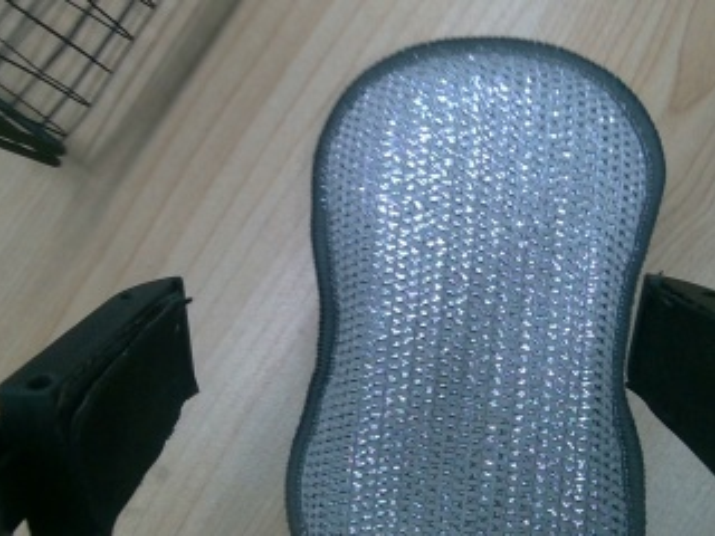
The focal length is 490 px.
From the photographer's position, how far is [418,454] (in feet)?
0.448

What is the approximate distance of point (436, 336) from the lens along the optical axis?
0.138 meters

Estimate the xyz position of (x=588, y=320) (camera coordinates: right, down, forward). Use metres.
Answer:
(0.063, 0.014, 0.132)

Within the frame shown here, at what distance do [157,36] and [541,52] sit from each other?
12.7cm

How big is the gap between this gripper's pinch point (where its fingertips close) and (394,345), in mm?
30

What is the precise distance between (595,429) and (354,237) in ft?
0.279

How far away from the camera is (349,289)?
0.470 ft

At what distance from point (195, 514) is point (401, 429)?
79 millimetres

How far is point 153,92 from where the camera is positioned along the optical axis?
168mm

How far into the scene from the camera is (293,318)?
0.519 ft

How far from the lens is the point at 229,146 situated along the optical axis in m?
0.163

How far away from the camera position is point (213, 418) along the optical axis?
161mm

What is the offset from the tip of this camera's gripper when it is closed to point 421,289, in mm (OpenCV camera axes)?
(9, -1, 26)

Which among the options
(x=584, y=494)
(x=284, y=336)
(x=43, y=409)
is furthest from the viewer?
(x=284, y=336)

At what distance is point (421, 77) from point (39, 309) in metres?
0.153

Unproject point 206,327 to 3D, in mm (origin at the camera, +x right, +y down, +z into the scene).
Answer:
(-50, 20, 162)

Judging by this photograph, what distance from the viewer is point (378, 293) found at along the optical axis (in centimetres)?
14.1

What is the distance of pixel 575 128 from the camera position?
135 mm

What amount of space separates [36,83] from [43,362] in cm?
15.3

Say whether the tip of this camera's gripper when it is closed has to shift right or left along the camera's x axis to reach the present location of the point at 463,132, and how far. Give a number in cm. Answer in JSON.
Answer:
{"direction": "right", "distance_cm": 2.1}

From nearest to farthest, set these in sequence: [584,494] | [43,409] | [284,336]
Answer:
[43,409] < [584,494] < [284,336]

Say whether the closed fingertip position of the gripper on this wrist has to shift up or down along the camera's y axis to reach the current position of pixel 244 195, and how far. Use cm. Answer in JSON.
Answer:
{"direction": "up", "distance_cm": 3.2}

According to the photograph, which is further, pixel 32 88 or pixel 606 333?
pixel 32 88

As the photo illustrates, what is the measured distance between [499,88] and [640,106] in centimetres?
4.0

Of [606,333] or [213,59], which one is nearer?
[606,333]

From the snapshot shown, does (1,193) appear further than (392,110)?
Yes

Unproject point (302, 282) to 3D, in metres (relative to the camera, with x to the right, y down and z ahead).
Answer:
(-0.018, 0.005, 0.158)
